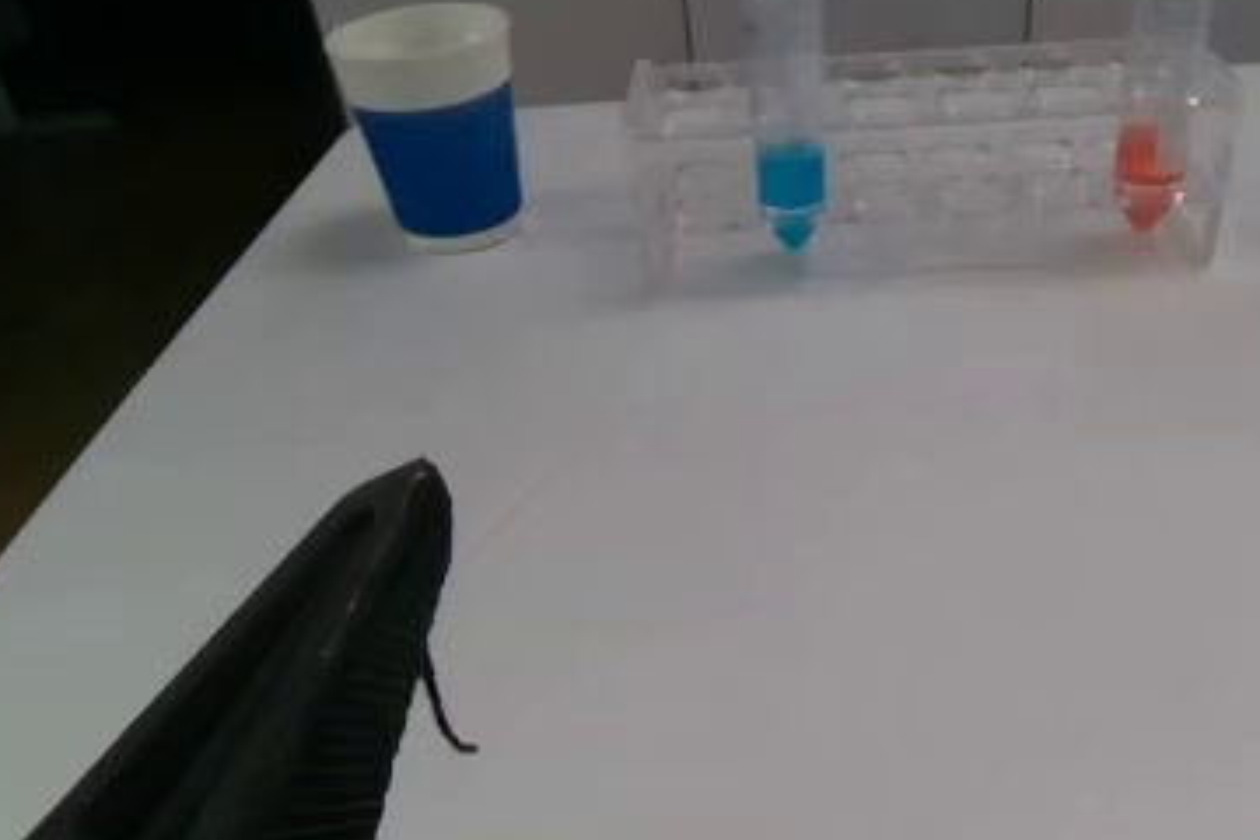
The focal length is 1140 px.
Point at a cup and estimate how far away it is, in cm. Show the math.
Position in the image: (425, 61)
Endpoints: (416, 8), (432, 249)
Span in pixels = sqrt((432 - 416)^2 + (249 - 8)^2) = 242 px
True span ≈ 10.5 cm
Depth = focal length * true span / span in pixels = 1140 * 10.5 / 242 = 49.5 cm
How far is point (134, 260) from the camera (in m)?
2.346
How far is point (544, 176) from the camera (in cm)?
58.4
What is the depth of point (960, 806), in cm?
27.0
